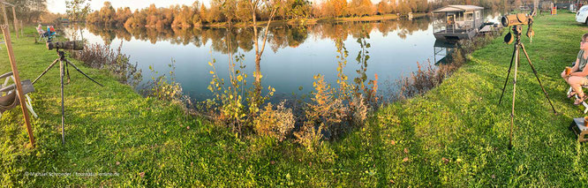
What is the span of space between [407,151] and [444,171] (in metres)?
0.69

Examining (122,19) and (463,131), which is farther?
(122,19)

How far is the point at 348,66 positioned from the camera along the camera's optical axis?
13750 millimetres

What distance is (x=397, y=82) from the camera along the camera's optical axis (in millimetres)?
10156

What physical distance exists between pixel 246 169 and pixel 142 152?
5.65ft

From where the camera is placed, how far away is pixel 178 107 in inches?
265

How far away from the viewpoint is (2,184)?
150 inches

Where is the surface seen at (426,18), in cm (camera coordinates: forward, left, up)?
(5344, -2349, 1327)

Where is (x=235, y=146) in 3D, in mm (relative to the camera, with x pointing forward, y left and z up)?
(5105, 992, -895)

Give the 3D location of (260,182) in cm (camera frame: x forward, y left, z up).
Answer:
(428, 48, -125)

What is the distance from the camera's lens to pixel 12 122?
18.0 ft

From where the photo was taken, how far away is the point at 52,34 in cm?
2289

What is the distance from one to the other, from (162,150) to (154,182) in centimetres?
76

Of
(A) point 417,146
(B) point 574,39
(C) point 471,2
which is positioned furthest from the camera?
(C) point 471,2

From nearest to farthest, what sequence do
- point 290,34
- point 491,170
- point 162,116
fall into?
point 491,170 < point 162,116 < point 290,34

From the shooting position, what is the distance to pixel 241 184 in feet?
13.7

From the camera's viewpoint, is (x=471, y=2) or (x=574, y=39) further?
(x=471, y=2)

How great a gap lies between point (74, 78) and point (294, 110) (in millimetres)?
6680

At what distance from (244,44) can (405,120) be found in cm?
1808

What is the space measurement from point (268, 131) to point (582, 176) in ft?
14.6

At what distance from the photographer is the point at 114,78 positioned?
10.2 meters

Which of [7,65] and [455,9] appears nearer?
[7,65]

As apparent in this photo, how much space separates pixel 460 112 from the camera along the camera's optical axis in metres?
6.09
